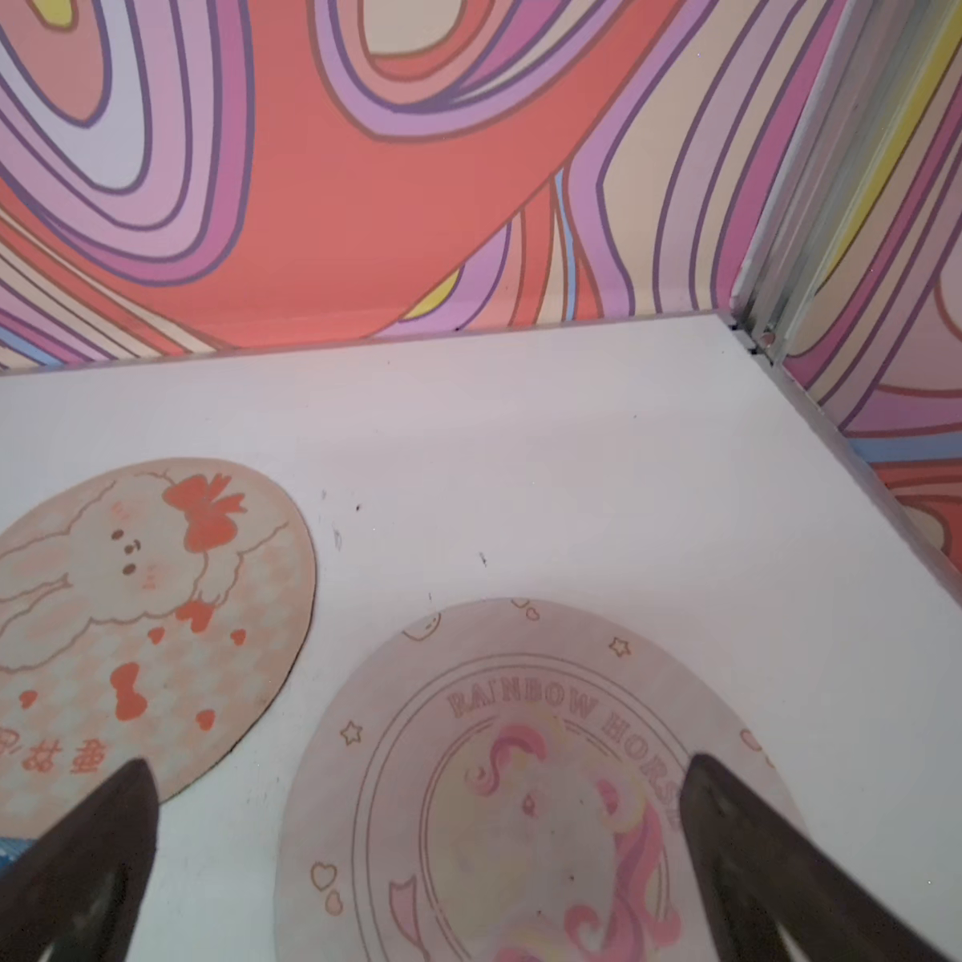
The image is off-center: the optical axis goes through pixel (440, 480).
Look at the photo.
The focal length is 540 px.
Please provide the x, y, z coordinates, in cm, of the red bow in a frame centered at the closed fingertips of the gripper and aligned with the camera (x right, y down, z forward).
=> (-12.3, 3.1, 12.6)
